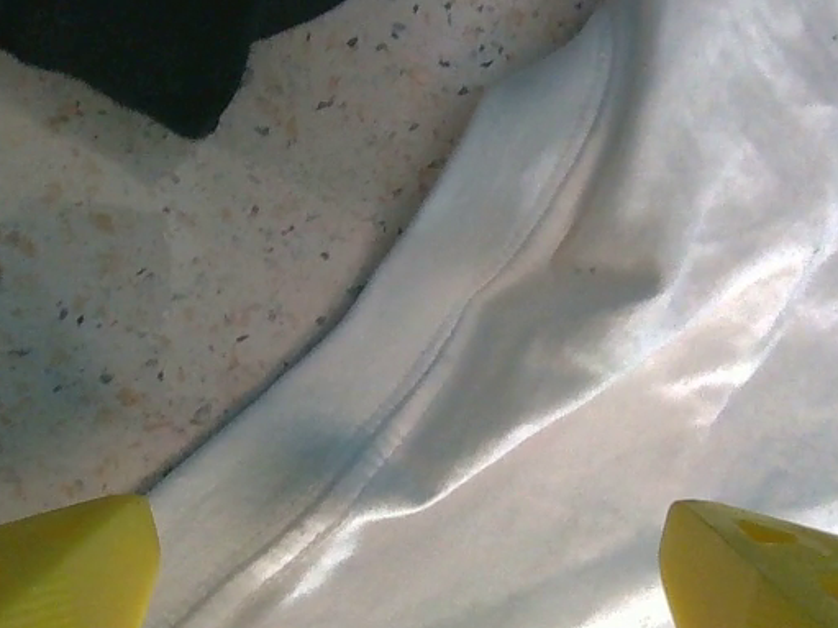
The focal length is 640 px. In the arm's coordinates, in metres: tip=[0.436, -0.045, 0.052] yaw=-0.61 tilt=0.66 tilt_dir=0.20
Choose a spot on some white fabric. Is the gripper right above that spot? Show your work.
White fabric: pixel (481, 420)
Where the gripper would land: (318, 467)
Error right in the picture ~ 0.038 m
Error up in the picture ~ 0.006 m
Picture right, in the arm's axes = (cos(yaw), sin(yaw)) = (cos(-0.61), sin(-0.61)) = (0.820, -0.573)
Picture up, in the arm's axes = (-sin(yaw), cos(yaw)) = (0.573, 0.820)
Move = error right * picture right + error up * picture up = 0.038 * (0.820, -0.573) + 0.006 * (0.573, 0.820) = (0.035, -0.017) m
Target = tip + move = (0.436, -0.045) + (0.035, -0.017) = (0.471, -0.062) m
Distance to move = sqrt(0.035**2 + (-0.017)**2) = 0.039 m
Lined up (within 0.02 m)? 0.039 >= 0.02, so no
